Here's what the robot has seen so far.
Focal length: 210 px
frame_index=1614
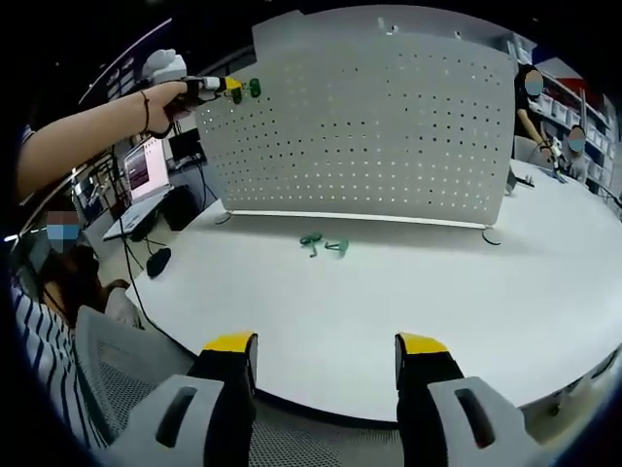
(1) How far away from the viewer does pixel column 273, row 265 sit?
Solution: 369 millimeters
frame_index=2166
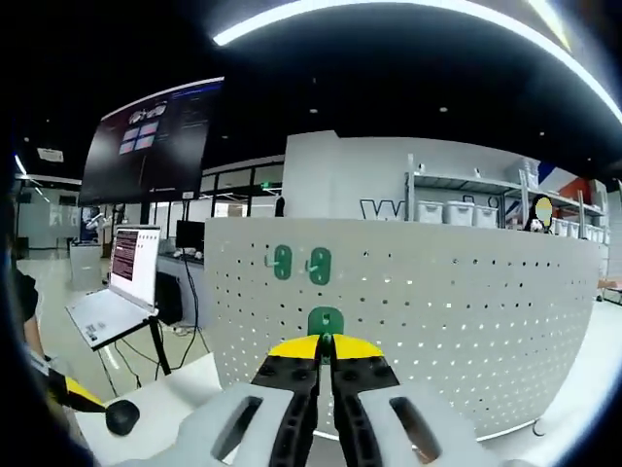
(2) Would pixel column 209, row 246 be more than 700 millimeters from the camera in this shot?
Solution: no
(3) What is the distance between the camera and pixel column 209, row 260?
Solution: 310 millimeters
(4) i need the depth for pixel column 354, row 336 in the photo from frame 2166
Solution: 228 millimeters
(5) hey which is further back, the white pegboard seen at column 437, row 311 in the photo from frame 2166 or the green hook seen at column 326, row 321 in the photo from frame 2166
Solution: the white pegboard
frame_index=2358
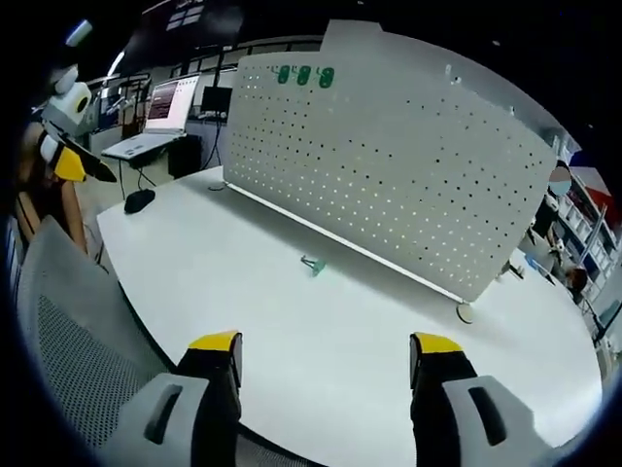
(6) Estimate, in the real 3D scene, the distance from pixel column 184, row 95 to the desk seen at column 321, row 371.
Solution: 897 millimeters
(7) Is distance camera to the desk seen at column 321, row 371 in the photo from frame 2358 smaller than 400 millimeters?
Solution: yes
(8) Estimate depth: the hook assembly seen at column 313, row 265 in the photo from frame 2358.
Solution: 356 millimeters
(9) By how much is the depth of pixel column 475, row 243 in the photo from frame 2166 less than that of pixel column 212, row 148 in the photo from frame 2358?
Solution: 1884 millimeters
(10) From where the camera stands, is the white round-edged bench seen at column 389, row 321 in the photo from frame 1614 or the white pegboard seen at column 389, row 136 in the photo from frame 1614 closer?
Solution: the white round-edged bench
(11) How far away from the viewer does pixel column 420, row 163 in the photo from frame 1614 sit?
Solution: 333 millimeters
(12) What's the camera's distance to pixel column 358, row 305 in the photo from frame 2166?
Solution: 227 millimeters
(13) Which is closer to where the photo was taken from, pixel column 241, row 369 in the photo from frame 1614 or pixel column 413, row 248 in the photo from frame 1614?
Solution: pixel column 241, row 369 in the photo from frame 1614
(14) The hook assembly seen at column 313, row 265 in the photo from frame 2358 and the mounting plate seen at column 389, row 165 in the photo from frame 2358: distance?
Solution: 218 millimeters
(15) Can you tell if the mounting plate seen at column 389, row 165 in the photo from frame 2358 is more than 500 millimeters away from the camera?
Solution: no
